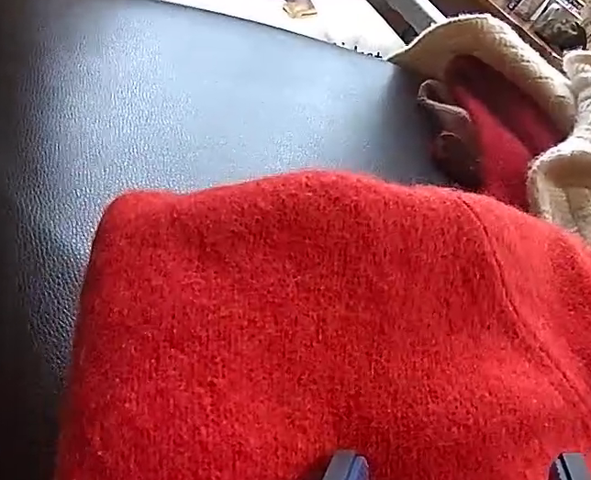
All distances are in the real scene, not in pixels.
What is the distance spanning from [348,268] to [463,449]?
0.185 feet

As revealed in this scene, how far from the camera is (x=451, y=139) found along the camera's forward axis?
428mm

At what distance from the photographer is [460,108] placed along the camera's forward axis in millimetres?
447

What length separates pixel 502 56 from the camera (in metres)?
0.448

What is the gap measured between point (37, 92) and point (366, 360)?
23.6cm

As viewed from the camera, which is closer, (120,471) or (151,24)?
(120,471)

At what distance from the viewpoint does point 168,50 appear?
36.3cm

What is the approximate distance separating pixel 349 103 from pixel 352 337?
0.315 meters

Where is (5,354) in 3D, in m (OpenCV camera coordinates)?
(-0.102, 0.034, 0.175)

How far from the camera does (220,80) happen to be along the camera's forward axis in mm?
364

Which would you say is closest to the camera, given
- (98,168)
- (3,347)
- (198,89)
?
(3,347)

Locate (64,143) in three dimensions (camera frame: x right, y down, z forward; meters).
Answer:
(-0.114, -0.048, 0.259)

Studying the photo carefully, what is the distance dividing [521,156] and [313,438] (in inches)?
13.39

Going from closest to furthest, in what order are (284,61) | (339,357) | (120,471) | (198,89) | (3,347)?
(120,471) → (339,357) → (3,347) → (198,89) → (284,61)

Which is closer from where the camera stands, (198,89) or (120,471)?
(120,471)

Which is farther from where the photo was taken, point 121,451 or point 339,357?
point 339,357

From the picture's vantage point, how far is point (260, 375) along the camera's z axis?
132mm

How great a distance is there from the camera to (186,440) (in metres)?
0.118

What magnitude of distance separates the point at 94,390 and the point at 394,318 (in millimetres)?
79

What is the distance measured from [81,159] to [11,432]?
137 millimetres

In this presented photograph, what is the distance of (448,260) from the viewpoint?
0.157 meters

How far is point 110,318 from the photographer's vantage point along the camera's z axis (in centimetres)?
13.5

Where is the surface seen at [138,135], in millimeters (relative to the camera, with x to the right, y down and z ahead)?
(-84, -55, 287)
